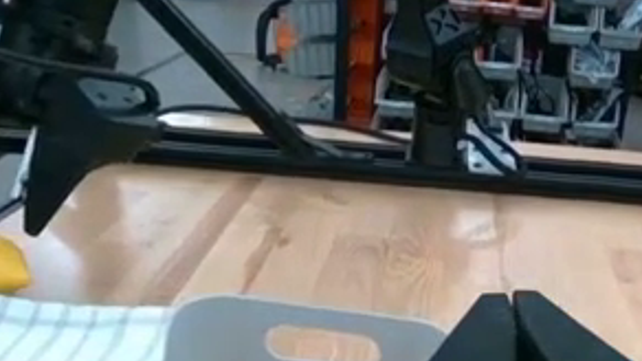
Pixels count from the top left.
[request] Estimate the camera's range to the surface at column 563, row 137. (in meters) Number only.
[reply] 2.219
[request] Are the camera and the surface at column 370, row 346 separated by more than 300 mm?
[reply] yes
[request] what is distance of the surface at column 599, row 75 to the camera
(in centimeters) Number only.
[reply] 210.9
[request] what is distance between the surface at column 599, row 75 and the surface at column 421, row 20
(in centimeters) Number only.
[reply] 165.5
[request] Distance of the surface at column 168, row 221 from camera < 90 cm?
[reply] yes
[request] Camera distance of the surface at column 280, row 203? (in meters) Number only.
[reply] 0.681
